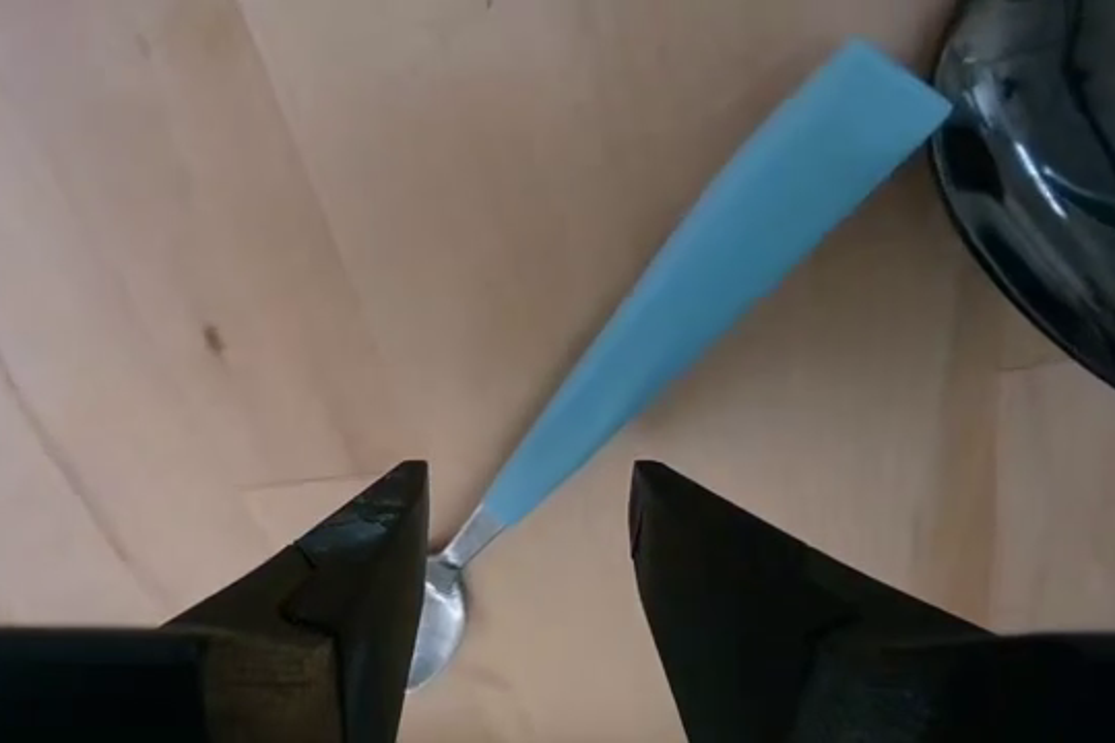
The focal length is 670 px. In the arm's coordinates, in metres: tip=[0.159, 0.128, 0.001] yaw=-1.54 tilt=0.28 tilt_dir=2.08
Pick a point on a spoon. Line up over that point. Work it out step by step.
Spoon: pixel (676, 289)
Going straight down, the gripper lands at: (546, 458)
Gap right in the image ≈ 0.018 m
Gap up in the image ≈ 0.034 m
Image right, in the arm's axes = (cos(yaw), sin(yaw)) = (cos(-1.54), sin(-1.54)) = (0.031, -1.000)
Image up, in the arm's axes = (-sin(yaw), cos(yaw)) = (1.000, 0.031)
Move = gap right × image right + gap up × image up = 0.018 × (0.031, -1.000) + 0.034 × (1.000, 0.031) = (0.035, -0.017) m
Target = tip + move = (0.159, 0.128) + (0.035, -0.017) = (0.194, 0.111) m
Distance to move = √(0.035² + (-0.017)²) = 0.039 m
Lined up before the move (within 0.02 m)? 0.039 ≥ 0.02, so no
